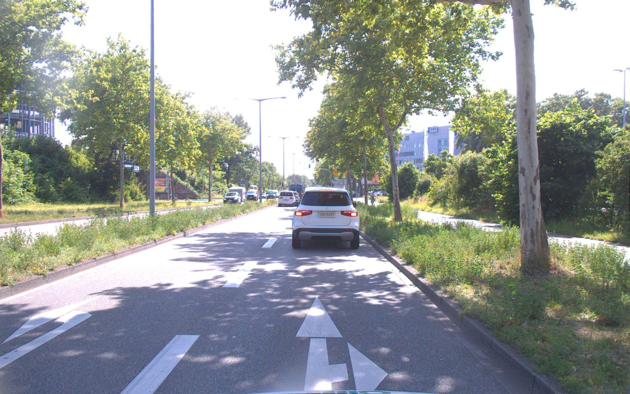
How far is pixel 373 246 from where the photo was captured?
600 inches

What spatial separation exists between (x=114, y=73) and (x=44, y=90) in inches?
734

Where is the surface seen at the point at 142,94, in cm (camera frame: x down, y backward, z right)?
(-657, -3669, -1227)

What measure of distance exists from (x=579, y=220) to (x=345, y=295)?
20078 mm

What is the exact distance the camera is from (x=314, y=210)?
13.6 m

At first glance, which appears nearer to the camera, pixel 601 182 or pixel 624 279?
pixel 624 279

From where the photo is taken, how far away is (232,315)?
6.64 metres

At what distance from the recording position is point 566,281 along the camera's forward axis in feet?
27.6

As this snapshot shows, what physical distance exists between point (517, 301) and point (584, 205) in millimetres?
17322

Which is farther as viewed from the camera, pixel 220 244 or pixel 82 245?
pixel 220 244

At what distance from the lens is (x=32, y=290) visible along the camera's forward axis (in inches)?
319

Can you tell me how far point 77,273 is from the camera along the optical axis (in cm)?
962

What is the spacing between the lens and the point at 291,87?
24547mm

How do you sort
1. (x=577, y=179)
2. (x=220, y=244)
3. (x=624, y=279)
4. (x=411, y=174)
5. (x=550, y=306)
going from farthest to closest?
(x=411, y=174), (x=577, y=179), (x=220, y=244), (x=624, y=279), (x=550, y=306)

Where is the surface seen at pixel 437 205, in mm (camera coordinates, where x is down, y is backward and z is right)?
(952, -46227, 10256)

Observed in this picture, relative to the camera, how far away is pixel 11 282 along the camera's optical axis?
7743 millimetres

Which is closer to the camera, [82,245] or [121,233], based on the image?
[82,245]

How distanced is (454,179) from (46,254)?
29564 mm

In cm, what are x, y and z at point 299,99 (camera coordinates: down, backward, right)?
(-417, -2468, -98)

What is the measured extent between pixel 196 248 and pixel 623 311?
10.5 meters

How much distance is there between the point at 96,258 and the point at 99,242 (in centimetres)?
211

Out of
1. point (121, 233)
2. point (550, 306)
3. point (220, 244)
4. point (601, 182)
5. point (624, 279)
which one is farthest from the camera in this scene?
point (601, 182)

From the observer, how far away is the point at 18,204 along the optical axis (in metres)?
42.6
